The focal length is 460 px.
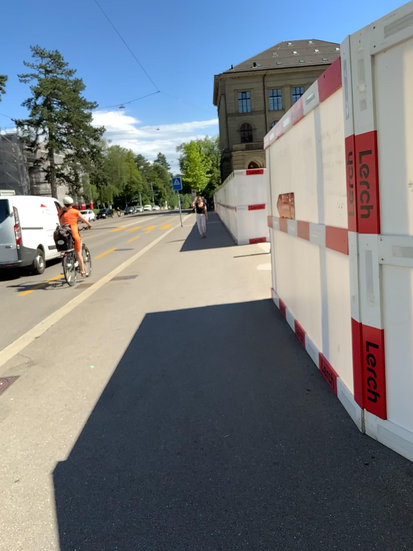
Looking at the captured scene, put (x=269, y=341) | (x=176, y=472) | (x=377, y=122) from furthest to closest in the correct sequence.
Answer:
(x=269, y=341) → (x=176, y=472) → (x=377, y=122)

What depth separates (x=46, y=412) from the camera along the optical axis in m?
3.32

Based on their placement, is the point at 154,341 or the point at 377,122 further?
the point at 154,341

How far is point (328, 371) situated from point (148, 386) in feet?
4.50

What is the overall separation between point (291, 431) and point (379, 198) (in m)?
1.41

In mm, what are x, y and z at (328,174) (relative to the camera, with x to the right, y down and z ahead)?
(792, -659, 3028)

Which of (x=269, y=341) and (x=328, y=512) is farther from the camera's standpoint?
(x=269, y=341)

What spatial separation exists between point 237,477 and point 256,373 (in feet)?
4.64

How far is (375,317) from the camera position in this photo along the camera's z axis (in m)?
2.43

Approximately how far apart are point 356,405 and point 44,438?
1.93m

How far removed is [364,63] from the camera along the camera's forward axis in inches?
88.7

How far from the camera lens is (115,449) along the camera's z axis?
273 centimetres

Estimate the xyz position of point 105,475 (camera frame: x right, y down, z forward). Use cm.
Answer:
(-54, 106, 246)

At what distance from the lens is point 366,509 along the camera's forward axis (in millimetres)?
2015

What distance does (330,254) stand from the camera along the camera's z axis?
3025mm

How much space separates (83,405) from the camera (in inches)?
135

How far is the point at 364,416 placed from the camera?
2.64 metres

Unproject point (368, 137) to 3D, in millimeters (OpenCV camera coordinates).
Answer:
(804, -682, 2294)

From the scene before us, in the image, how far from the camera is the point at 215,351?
4.30 m

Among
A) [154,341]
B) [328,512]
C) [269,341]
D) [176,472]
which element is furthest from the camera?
[154,341]

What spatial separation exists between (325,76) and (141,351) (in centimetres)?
289

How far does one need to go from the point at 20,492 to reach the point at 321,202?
8.24 ft

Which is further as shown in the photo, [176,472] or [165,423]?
[165,423]
